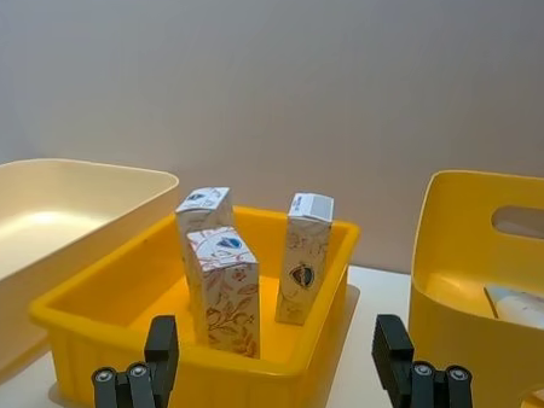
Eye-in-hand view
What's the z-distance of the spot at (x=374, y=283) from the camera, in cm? Approximately 49.6 centimeters.
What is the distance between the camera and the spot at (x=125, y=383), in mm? That's 140 millimeters.
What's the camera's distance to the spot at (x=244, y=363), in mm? It's 244 millimeters away.
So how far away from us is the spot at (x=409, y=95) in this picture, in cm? 47.1 centimeters or so.
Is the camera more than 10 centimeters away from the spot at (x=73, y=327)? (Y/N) Y
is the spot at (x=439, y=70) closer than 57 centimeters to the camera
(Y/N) Y
